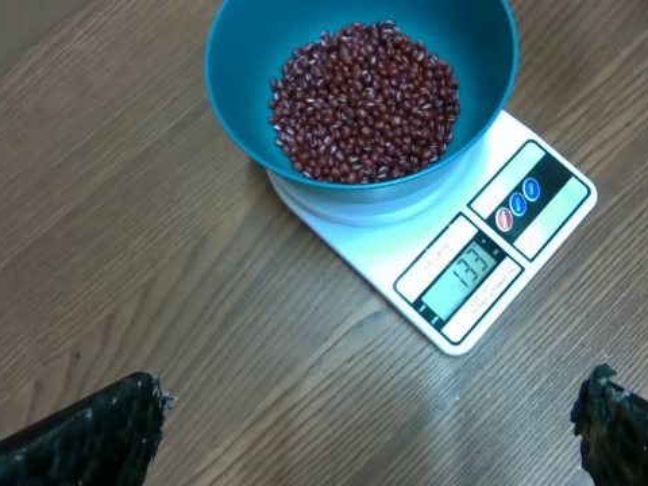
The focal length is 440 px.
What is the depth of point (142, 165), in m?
0.334
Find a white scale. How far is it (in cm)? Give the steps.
Pixel: (450, 245)
Edges: (359, 272), (507, 114)
Span in pixels = √((507 - 359)² + (272 - 114)²) = 216 px
Real span ≈ 15.0 cm
Distance from the camera = focal length · real span / span in pixels = 440 · 15.0 / 216 = 30.6 cm
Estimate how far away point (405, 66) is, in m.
0.286
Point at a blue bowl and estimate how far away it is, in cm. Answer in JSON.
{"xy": [465, 27], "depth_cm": 27.1}
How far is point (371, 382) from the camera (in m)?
0.279
